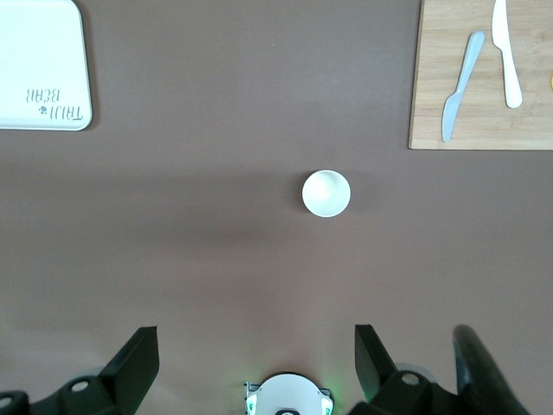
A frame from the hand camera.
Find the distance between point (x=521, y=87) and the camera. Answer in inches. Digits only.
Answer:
21.3
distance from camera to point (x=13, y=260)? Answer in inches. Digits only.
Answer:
27.5
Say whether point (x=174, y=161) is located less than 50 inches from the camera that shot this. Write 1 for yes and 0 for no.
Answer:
1
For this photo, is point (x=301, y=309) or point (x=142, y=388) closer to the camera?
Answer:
point (x=142, y=388)
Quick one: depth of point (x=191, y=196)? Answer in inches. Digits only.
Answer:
25.1
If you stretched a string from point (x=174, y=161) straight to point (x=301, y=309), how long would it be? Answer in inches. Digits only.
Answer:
15.1
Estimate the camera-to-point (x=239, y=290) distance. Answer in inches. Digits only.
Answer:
26.7
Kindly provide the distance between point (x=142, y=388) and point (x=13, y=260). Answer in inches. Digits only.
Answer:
30.0
